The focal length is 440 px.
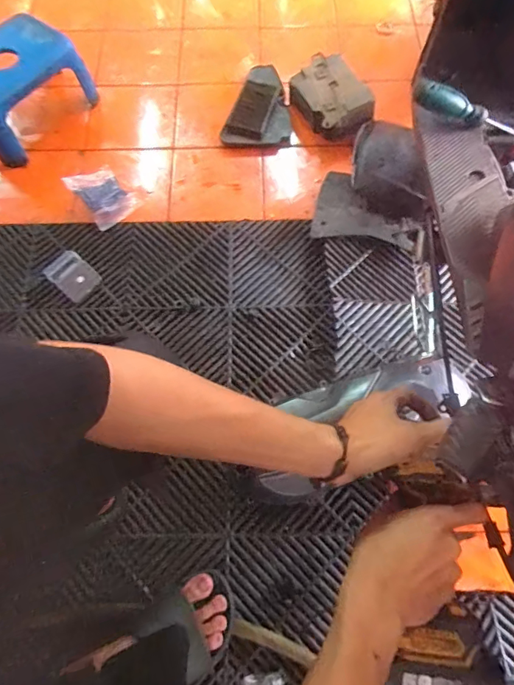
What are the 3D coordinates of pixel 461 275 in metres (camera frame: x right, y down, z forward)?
(0.214, -0.070, 0.464)

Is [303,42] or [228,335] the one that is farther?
[303,42]

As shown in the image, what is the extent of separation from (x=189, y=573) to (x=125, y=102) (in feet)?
3.347

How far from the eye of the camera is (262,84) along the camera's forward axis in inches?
41.38

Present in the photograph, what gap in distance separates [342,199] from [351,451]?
649 mm

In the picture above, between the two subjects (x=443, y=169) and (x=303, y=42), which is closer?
(x=443, y=169)

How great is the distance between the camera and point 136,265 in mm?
885

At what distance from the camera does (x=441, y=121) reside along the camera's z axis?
613mm

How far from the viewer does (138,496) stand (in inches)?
28.36

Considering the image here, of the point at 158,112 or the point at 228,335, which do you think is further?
the point at 158,112

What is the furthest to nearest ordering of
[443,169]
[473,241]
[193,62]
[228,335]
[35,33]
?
[193,62]
[35,33]
[228,335]
[443,169]
[473,241]

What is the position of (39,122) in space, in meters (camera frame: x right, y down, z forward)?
(-0.510, -0.516, 1.041)

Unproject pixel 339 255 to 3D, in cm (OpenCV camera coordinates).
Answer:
(16.4, -17.3, 88.2)

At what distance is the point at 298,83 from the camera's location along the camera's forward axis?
99.6 cm

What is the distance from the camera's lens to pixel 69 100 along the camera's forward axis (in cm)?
107.0

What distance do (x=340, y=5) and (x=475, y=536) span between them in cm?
140.2

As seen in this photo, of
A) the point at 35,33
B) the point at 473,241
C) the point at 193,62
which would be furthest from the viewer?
the point at 193,62

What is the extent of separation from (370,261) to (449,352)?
0.367m

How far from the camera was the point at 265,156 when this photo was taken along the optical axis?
99.3 centimetres

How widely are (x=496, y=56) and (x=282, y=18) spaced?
783 mm

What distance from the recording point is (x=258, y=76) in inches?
41.82

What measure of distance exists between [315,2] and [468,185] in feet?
3.167

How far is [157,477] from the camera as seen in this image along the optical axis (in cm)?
73.2
